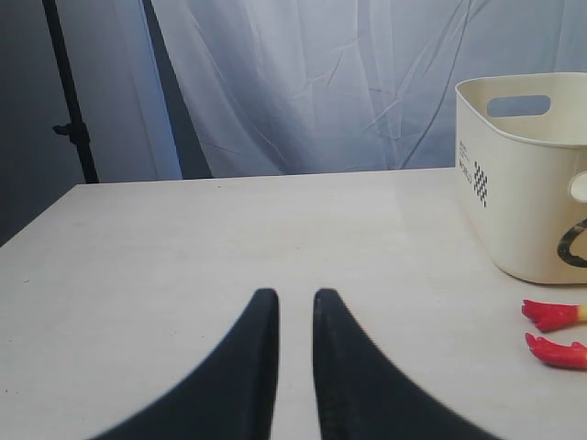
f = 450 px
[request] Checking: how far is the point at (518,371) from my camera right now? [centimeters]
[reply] 33.7 cm.
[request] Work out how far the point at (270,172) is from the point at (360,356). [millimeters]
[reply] 861 mm.
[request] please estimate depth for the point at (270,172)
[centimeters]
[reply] 93.9 cm.
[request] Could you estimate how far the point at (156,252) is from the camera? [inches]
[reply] 20.9 in.
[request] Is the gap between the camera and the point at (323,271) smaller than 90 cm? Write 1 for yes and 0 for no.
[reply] 1
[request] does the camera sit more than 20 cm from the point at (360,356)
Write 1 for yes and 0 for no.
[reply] 0
